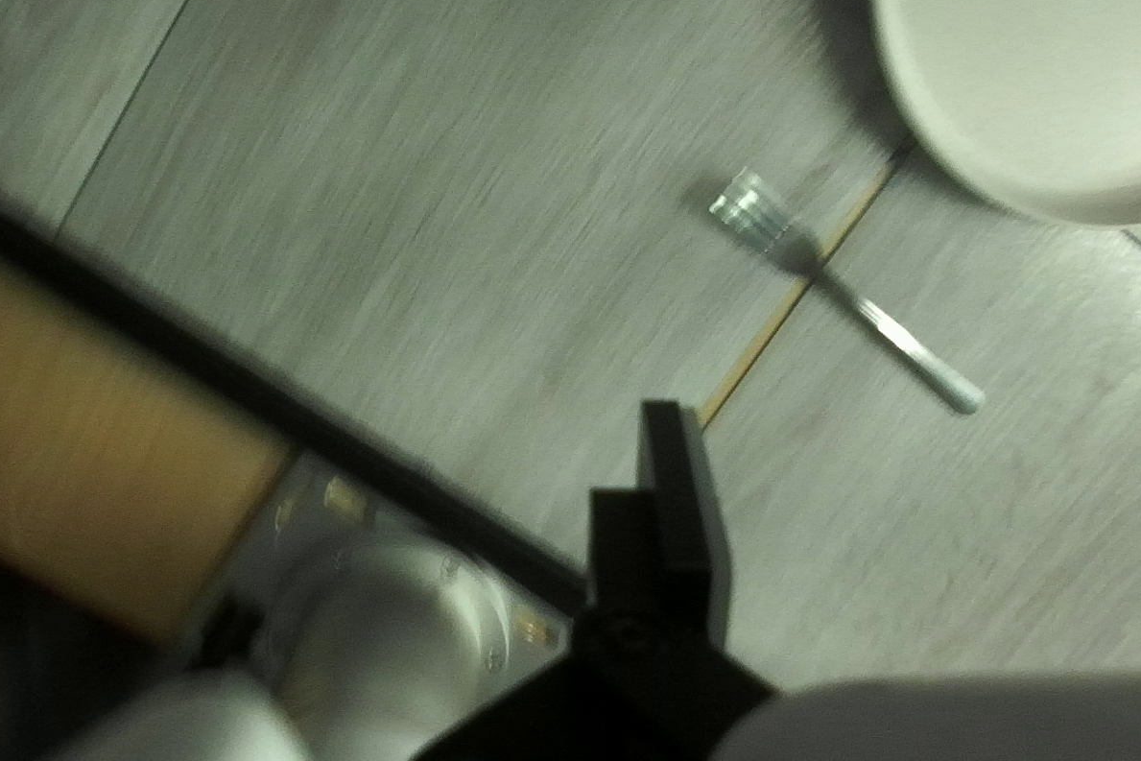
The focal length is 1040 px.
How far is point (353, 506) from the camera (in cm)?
53.5
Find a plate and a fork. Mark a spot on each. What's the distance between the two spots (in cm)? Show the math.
Plate: pixel (1123, 62), depth ≈ 49.1 cm
Fork: pixel (751, 210), depth ≈ 50.5 cm
Difference in the image plane ≈ 18.7 cm
Depth difference = 50.5 - 49.1 = 1.4 cm
Distance = √(difference in the image plane² + depth difference²) = √(18.7² + 1.4²) = 18.8 cm
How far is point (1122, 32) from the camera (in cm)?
48.7
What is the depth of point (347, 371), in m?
0.518
